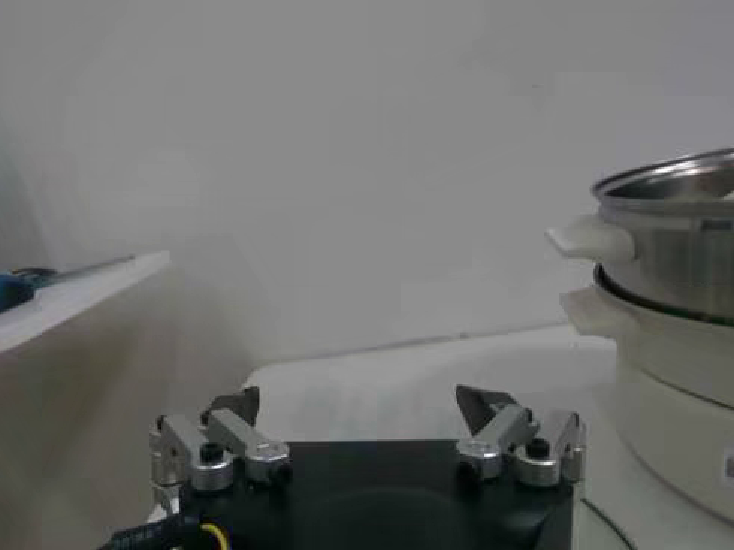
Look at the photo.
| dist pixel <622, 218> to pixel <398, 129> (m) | 0.38 |
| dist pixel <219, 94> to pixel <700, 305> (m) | 0.62 |
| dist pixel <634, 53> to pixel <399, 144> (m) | 0.30 |
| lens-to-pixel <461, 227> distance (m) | 0.69 |
